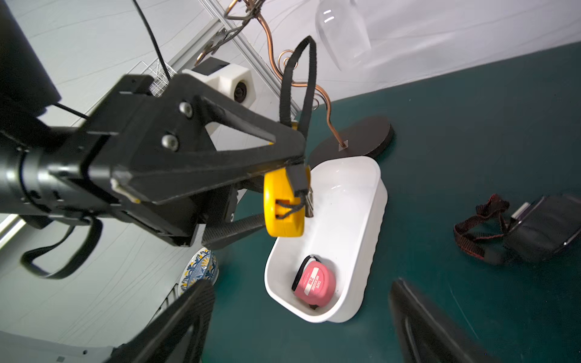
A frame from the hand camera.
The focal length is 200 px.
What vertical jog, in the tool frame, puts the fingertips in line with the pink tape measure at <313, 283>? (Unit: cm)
In the gripper frame, the vertical correction needed to align with the pink tape measure at <313, 283> is 20.0 centimetres down.

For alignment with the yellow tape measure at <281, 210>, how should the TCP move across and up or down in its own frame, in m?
In the gripper's frame, pointing the fingers straight at the yellow tape measure at <281, 210> calls for a shift of 0.008 metres left and 0.023 metres up.

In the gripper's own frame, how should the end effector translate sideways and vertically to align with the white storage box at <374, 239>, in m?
The in-plane displacement from the gripper axis to the white storage box at <374, 239> amounts to 0.116 metres right and 0.125 metres down.

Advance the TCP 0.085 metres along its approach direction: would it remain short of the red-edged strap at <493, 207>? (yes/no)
Yes

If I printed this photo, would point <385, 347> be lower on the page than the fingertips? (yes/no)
Yes.

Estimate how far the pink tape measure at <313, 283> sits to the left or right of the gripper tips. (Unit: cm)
For the pink tape measure at <313, 283>: 2.9 centimetres right.

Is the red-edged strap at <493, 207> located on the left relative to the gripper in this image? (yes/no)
No

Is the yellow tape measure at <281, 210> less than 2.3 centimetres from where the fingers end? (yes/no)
No

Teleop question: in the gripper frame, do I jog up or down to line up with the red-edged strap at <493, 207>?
To aim directly at the red-edged strap at <493, 207>, the end effector must shift, in its own frame, down.

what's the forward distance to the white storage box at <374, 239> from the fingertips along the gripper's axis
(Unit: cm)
Looks like 17.1 centimetres.

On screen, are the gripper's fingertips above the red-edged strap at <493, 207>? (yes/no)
No.

